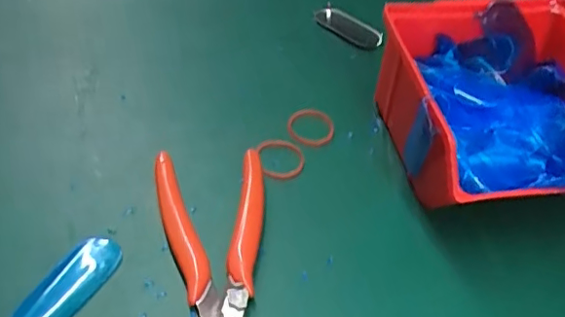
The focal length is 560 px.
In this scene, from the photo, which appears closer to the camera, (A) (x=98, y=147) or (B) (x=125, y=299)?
(B) (x=125, y=299)

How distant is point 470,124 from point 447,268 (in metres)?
0.084

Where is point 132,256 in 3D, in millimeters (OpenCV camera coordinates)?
(-73, 48, 275)

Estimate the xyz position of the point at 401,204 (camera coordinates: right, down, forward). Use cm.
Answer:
(6.7, 2.6, 31.5)

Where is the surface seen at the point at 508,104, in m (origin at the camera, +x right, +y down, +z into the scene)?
(0.133, -0.032, 0.332)

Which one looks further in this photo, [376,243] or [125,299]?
[376,243]

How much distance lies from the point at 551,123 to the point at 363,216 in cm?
11.7

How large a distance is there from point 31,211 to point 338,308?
18.4 cm

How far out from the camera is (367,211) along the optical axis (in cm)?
30.9

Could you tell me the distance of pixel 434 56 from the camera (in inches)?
13.58

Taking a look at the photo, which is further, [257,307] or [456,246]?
[456,246]

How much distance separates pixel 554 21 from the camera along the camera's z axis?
13.68 inches

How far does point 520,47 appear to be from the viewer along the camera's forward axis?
0.362 m

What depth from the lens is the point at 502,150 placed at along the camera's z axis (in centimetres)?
31.2

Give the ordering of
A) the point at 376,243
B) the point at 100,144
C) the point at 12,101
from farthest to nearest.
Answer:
the point at 12,101, the point at 100,144, the point at 376,243

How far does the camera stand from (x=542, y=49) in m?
0.359

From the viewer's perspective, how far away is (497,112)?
324 mm

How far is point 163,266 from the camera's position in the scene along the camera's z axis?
0.271m

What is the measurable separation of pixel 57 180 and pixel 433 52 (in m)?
0.235

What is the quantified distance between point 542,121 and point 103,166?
247 mm

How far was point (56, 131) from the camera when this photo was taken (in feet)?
1.145

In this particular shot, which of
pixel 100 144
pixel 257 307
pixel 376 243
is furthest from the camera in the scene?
pixel 100 144

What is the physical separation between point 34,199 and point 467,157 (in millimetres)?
248
